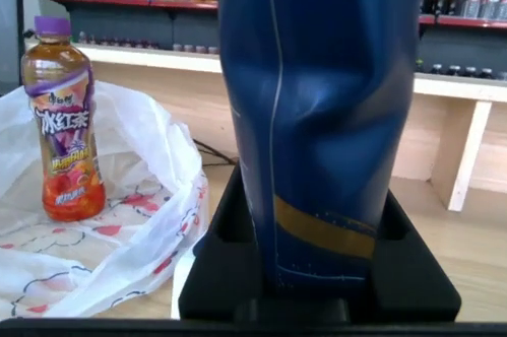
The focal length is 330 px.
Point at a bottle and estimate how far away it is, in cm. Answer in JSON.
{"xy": [57, 71], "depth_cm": 33.3}
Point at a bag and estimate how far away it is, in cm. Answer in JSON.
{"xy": [41, 267], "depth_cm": 30.2}
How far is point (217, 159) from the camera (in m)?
0.60
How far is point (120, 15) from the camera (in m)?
1.89
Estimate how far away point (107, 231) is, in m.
0.36
